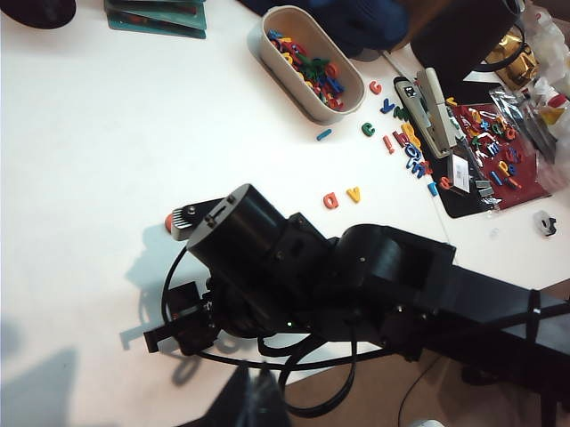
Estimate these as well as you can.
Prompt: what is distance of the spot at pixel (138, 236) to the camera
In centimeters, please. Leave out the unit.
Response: 44.1

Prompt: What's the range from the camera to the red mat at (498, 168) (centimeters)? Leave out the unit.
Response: 80.1

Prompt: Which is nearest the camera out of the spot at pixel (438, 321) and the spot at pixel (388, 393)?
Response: spot at pixel (438, 321)

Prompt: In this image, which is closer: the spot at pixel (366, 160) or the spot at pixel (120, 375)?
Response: spot at pixel (120, 375)

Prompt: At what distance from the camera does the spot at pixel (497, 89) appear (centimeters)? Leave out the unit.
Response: 91.5

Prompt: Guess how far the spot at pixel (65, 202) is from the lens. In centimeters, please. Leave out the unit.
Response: 41.8

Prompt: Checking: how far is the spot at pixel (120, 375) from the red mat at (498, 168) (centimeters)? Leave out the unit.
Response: 74.5

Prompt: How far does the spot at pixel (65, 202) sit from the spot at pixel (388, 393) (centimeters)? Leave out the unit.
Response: 116.0

